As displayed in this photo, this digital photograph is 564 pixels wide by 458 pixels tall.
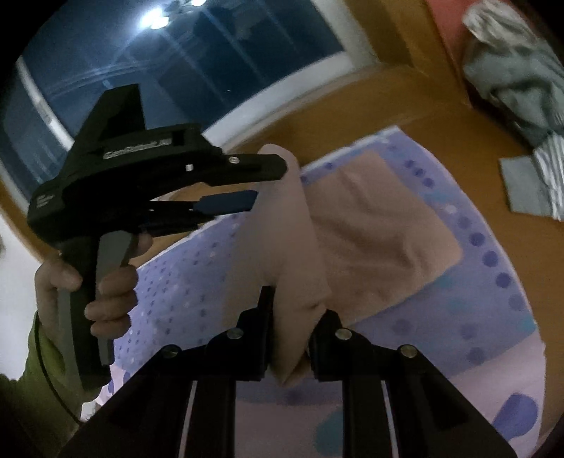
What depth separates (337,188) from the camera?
221mm

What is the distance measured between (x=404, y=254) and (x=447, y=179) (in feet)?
0.296

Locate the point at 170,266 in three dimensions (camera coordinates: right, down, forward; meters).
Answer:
(-0.213, 0.054, 0.360)

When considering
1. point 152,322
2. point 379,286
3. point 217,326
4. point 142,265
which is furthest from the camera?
point 142,265

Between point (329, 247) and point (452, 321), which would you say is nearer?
point (452, 321)

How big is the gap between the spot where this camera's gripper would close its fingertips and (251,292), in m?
0.034

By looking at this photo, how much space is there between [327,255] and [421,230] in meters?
0.081

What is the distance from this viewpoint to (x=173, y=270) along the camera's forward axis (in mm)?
343

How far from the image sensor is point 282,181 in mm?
144

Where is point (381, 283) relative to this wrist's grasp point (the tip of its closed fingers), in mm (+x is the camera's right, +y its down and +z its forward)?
(68, -4, 14)

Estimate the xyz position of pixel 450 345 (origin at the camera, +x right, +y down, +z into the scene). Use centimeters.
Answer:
(10.2, 6.6, 9.2)

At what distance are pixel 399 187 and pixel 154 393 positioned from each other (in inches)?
8.69

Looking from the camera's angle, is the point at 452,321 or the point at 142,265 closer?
the point at 452,321

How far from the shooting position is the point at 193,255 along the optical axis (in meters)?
0.326

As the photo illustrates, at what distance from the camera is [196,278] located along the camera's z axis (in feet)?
0.937

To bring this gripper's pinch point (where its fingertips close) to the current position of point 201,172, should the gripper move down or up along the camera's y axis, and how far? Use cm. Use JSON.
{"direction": "up", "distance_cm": 7.4}

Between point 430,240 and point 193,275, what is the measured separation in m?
0.296

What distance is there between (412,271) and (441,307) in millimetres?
34

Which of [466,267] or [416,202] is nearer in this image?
[466,267]

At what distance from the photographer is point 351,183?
0.212 metres

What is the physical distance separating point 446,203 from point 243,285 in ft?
0.588

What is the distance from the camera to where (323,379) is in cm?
6.2

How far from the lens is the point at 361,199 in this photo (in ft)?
0.642

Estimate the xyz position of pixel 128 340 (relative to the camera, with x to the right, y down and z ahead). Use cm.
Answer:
(-30.5, 20.1, 30.5)

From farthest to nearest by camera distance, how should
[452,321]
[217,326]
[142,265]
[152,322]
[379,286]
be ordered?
1. [142,265]
2. [152,322]
3. [217,326]
4. [379,286]
5. [452,321]

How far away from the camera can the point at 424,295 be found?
0.121m

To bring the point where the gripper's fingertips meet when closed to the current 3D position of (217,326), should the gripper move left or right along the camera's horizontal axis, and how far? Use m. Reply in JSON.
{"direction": "left", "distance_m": 0.073}
